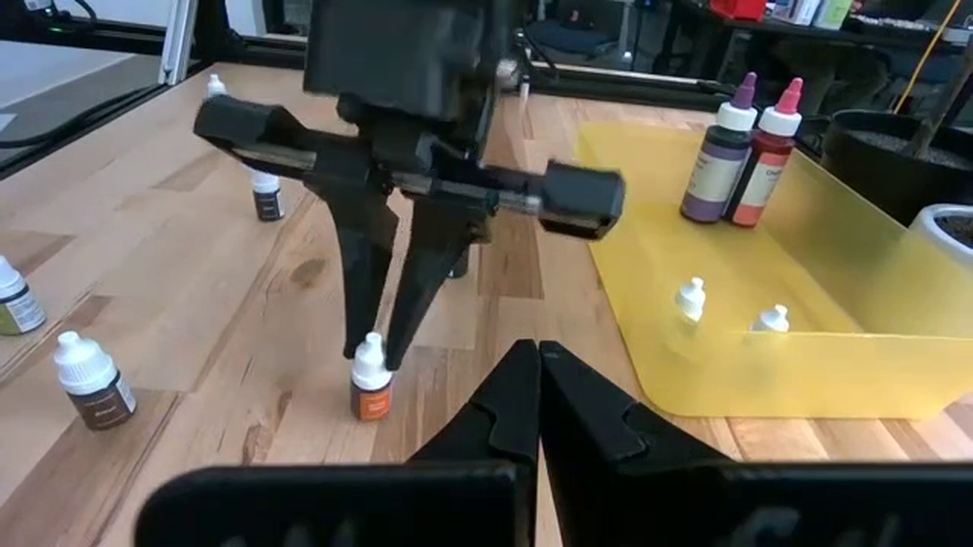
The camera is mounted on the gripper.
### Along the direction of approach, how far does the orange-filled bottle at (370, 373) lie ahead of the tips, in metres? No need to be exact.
0.10

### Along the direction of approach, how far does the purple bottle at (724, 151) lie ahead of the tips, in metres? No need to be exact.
0.31

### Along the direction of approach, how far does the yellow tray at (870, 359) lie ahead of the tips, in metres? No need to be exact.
0.11

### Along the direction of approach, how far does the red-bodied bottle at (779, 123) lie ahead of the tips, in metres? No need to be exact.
0.30

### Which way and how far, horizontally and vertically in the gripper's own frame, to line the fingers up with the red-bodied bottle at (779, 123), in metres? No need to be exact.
right: 0.22 and up: 0.03

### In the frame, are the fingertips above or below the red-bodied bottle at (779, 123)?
Below.

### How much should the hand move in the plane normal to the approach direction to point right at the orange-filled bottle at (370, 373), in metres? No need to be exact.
left: 0.06 and down: 0.06

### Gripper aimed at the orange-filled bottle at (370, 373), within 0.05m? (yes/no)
No.

